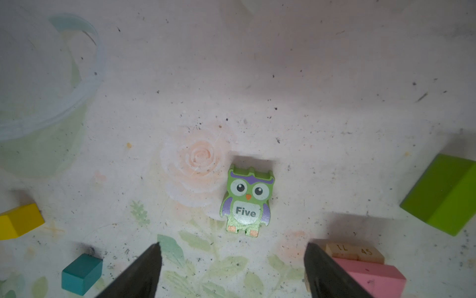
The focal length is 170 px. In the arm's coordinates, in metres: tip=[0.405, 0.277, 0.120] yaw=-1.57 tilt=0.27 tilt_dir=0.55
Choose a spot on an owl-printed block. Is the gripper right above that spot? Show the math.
Owl-printed block: at (245, 205)
Where the gripper would land: (242, 189)
Error right in the picture ~ 0.003 m
Error up in the picture ~ -0.017 m
Picture right, in the arm's axes = (cos(yaw), sin(yaw)) = (cos(-1.57), sin(-1.57)) = (0.001, -1.000)
Picture up, in the arm's axes = (-sin(yaw), cos(yaw)) = (1.000, 0.001)
Move = error right * picture right + error up * picture up = 0.003 * (0.001, -1.000) + (-0.017) * (1.000, 0.001) = (-0.017, -0.003) m
New position = tip + move = (0.405, 0.277) + (-0.017, -0.003) = (0.388, 0.274) m
Length of the move = sqrt((-0.017)**2 + (-0.003)**2) = 0.017 m
Lined up (within 0.02 m)? 0.017 < 0.02, so yes
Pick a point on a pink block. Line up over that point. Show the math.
Pink block: at (380, 278)
Where the gripper would land: (242, 189)
Error right in the picture ~ 0.129 m
Error up in the picture ~ -0.064 m
Picture right, in the arm's axes = (cos(yaw), sin(yaw)) = (cos(-1.57), sin(-1.57)) = (0.001, -1.000)
Picture up, in the arm's axes = (-sin(yaw), cos(yaw)) = (1.000, 0.001)
Move = error right * picture right + error up * picture up = 0.129 * (0.001, -1.000) + (-0.064) * (1.000, 0.001) = (-0.064, -0.129) m
New position = tip + move = (0.405, 0.277) + (-0.064, -0.129) = (0.341, 0.148) m
Length of the move = sqrt((-0.064)**2 + (-0.129)**2) = 0.144 m
Lined up before moving (within 0.02 m)? 0.144 >= 0.02, so no
